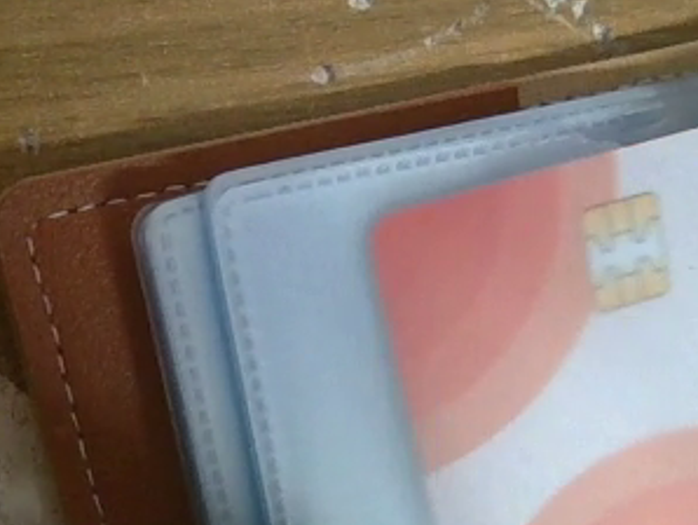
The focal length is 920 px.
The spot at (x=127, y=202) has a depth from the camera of 90mm.
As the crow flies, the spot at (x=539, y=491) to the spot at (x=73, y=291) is 53mm.
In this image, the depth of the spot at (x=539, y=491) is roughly 99mm.
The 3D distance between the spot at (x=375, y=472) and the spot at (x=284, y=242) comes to 25mm.
